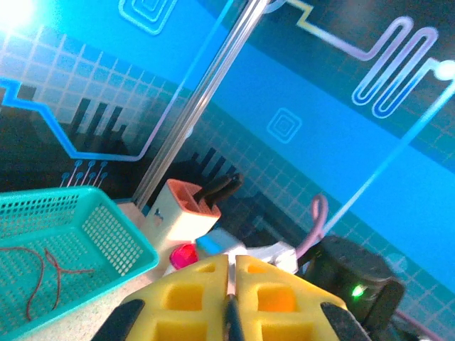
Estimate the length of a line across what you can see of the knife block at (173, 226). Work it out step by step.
Actual span: about 13.4 cm
Edge pixels: (153, 204), (189, 243)
Apparent span = sqrt((189 - 153)^2 + (243 - 204)^2) = 53 px
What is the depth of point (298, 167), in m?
0.699
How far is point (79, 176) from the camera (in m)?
0.707
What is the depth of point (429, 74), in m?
0.566
